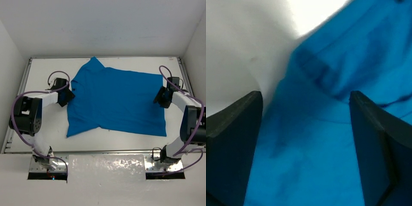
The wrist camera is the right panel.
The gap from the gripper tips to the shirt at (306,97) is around 10 mm.
